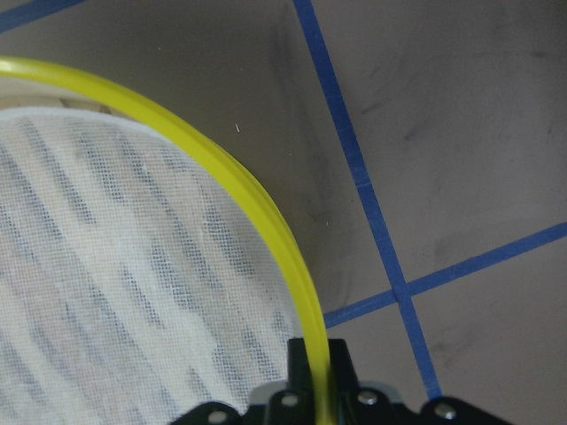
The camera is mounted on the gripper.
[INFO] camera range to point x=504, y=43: 9.9 inches
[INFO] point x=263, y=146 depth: 9.8 inches
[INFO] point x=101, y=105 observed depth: 6.0 inches
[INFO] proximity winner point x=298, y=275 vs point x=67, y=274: point x=298, y=275
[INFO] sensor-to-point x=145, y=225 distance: 6.5 inches
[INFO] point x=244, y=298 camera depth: 6.6 inches
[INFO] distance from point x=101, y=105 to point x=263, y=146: 4.4 inches
